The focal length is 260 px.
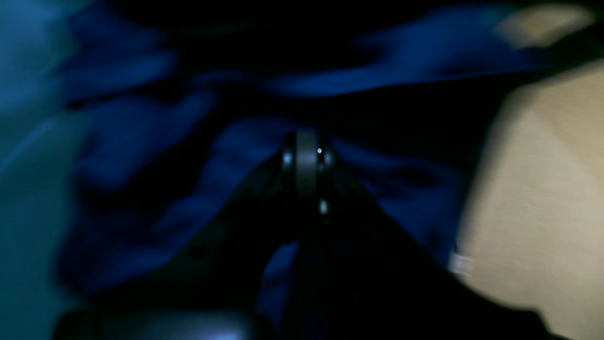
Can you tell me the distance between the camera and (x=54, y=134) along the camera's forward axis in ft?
0.523

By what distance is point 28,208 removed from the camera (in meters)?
0.162

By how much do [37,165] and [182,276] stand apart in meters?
0.181

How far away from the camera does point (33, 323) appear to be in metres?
0.164

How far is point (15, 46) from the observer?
152 millimetres

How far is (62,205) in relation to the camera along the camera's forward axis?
0.163m

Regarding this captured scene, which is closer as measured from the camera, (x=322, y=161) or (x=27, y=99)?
(x=322, y=161)

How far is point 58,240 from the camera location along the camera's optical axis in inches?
6.40

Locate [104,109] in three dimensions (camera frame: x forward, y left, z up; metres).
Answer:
(0.150, 0.120, 0.038)

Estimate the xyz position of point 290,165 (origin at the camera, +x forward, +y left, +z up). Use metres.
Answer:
(0.096, 0.006, 0.003)

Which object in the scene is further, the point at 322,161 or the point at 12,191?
the point at 12,191

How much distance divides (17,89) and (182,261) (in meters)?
0.194

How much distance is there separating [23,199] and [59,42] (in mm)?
102

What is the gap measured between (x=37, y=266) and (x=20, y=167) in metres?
0.065

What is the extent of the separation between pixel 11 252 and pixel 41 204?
3.8 cm

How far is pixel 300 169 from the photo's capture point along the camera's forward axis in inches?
3.80

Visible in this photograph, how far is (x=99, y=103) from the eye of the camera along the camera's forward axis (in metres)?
0.150

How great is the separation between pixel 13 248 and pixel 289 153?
0.663 feet

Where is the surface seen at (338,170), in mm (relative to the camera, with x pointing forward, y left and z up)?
(93, -11, 1)

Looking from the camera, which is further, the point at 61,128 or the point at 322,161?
the point at 61,128

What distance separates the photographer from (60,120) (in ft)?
0.520
